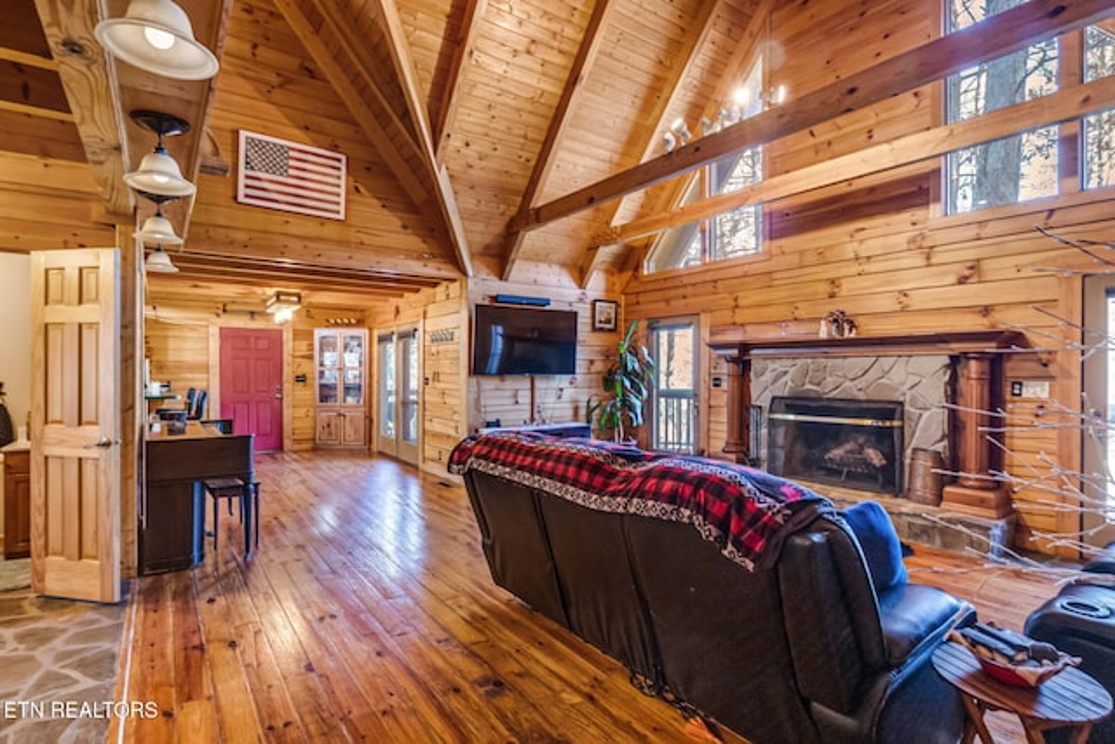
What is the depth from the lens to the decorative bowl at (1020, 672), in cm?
155.5
